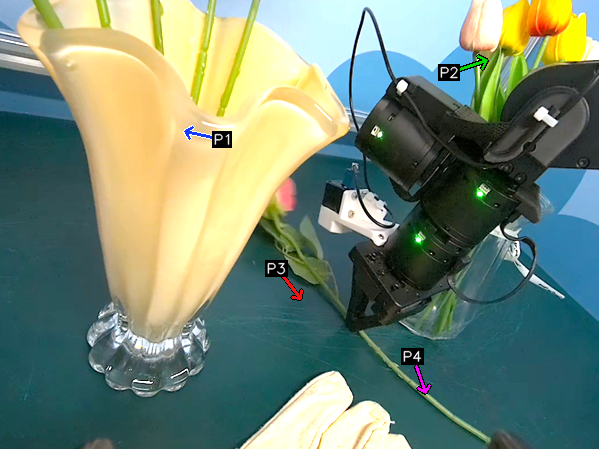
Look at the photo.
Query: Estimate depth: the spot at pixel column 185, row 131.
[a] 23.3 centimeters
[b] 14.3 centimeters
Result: [b]
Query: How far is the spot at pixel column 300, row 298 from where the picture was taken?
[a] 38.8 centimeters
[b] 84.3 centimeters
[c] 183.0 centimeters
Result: [a]
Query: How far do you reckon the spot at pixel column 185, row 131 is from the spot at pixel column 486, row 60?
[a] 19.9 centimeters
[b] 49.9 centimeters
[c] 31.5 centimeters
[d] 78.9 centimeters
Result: [c]
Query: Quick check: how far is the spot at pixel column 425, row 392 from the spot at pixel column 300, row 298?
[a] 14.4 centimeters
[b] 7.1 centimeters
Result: [a]
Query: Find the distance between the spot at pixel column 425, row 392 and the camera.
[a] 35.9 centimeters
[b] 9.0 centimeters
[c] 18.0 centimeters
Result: [a]
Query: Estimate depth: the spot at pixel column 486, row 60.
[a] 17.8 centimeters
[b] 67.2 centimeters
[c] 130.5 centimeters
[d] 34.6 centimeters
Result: [d]
